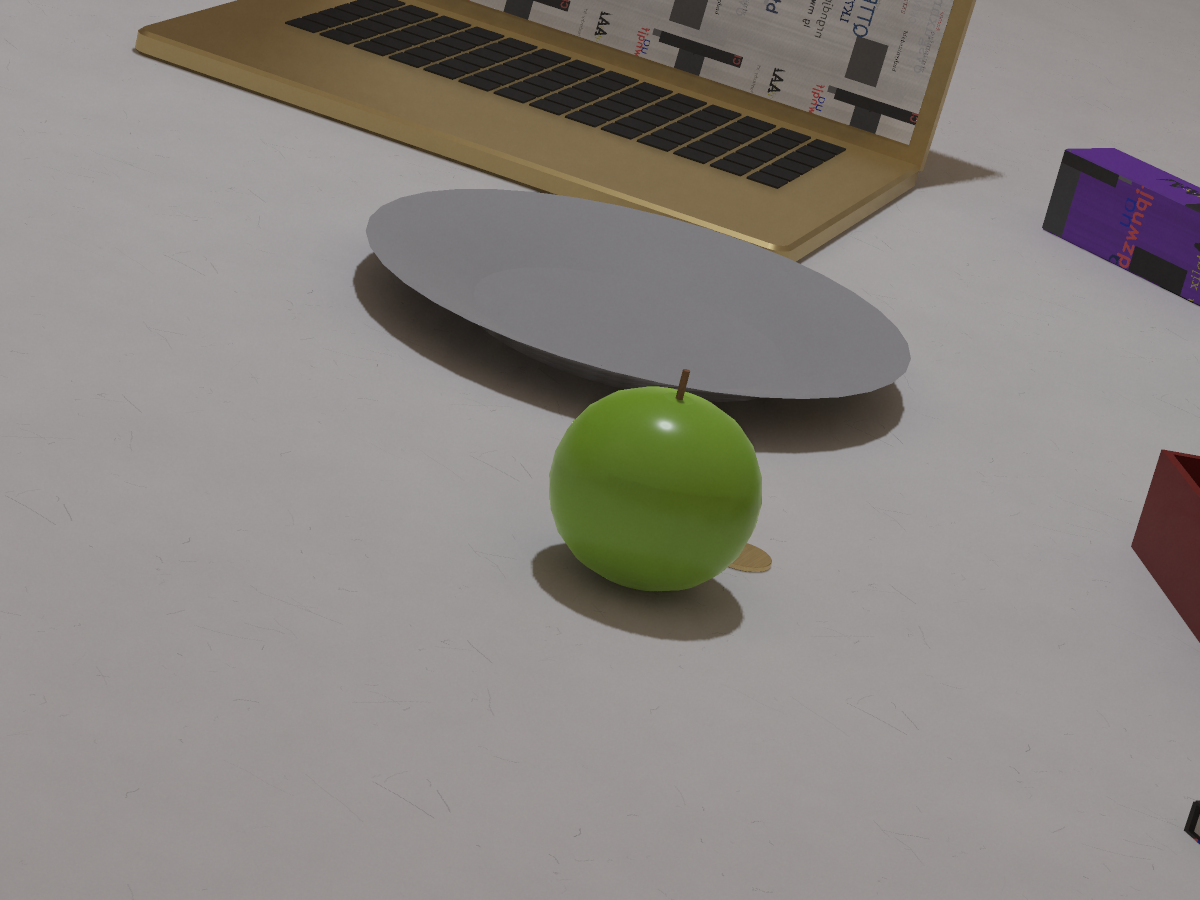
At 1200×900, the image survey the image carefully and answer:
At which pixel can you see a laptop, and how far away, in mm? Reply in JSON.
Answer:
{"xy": [618, 94], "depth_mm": 1730}

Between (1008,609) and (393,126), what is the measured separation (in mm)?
485

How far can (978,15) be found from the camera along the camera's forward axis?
7.188ft

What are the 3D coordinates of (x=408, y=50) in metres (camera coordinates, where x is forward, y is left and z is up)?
(1.712, 0.094, 0.197)

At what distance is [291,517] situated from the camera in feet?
3.774

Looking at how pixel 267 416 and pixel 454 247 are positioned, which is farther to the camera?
pixel 454 247

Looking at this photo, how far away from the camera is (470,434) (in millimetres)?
1264

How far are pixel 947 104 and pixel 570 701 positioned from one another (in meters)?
0.937

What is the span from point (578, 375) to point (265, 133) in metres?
0.280

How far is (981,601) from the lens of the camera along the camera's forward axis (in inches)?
48.40

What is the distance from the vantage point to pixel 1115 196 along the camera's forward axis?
169.8 centimetres

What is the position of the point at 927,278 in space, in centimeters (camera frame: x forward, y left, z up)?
(160.1, -15.1, 7.9)

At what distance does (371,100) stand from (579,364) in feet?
1.092

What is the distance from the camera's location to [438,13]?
1803mm

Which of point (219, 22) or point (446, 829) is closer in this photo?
point (446, 829)

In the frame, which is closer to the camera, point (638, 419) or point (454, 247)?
point (638, 419)

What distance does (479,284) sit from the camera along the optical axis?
4.656 feet

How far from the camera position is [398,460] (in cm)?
122.3
